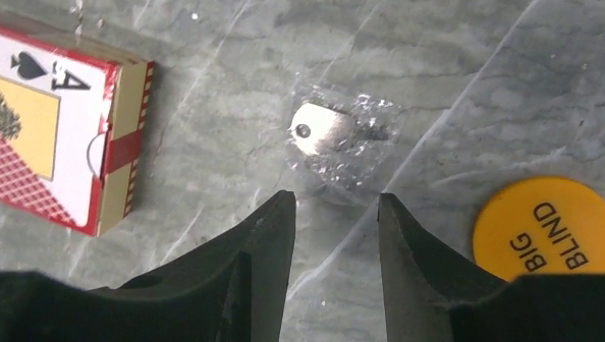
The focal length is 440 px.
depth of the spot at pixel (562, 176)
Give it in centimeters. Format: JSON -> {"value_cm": 14.2}
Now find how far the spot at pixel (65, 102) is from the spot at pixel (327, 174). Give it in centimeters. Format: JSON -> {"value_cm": 9.1}
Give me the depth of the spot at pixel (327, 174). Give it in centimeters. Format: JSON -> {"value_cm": 16.2}
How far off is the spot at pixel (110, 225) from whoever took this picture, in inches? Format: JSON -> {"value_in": 7.0}
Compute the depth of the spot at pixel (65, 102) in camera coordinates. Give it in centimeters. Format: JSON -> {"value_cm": 15.4}
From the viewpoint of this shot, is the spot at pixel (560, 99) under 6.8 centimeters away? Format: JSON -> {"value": false}
